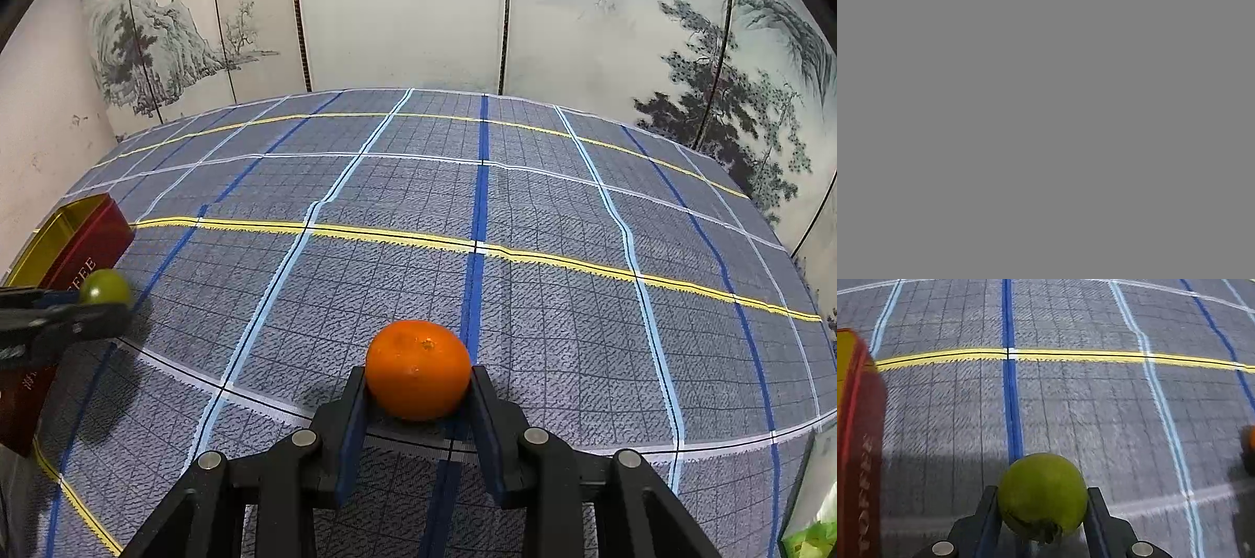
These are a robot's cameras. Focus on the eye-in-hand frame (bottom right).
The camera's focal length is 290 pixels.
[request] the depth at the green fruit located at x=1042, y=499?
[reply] 9.5 centimetres.
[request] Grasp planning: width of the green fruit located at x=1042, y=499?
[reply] 3.4 centimetres.
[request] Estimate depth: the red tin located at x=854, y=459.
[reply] 11.0 centimetres.
